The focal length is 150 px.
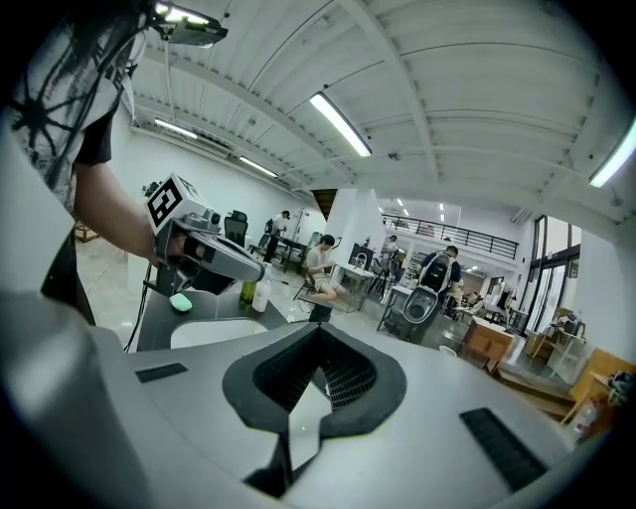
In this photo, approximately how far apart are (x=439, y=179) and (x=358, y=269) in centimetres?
229.1

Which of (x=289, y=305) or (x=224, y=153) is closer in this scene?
(x=289, y=305)

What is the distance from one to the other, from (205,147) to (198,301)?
16.199 feet

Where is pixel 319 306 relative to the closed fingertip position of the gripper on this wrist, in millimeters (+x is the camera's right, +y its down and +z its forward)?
(6, 105, 285)

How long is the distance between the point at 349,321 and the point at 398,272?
214.4cm

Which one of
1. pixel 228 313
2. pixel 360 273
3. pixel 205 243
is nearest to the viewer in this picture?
pixel 205 243

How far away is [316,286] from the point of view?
221.2 cm

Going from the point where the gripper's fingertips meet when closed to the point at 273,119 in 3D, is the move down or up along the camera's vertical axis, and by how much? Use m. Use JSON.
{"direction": "up", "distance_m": 2.123}

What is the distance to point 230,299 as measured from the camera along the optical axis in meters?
0.550

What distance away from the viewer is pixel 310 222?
5.319 meters

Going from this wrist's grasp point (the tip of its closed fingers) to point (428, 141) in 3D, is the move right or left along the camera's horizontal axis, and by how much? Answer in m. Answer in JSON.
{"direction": "right", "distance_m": 1.367}

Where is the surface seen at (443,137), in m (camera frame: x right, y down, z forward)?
(1.618, -1.447, 1.360)

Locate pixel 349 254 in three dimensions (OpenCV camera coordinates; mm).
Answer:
(667, 130, 3365)

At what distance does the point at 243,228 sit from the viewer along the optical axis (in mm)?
2620

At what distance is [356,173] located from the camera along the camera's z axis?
337.5cm

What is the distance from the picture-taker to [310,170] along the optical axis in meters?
4.041

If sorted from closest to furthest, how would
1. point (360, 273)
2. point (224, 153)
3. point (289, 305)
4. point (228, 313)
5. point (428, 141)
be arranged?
point (228, 313) < point (428, 141) < point (289, 305) < point (360, 273) < point (224, 153)

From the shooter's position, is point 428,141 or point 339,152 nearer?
point 428,141

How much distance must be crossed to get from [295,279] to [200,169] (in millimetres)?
4394

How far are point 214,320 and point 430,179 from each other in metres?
3.352

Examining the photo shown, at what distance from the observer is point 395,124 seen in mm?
1561

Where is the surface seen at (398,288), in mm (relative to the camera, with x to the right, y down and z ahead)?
(1261, 647, 2198)

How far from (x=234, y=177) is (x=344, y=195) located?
3589mm

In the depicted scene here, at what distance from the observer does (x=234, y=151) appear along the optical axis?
144.10 inches

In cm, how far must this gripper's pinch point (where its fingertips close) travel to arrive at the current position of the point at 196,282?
19.9

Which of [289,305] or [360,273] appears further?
[360,273]

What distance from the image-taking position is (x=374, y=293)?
329.2 centimetres
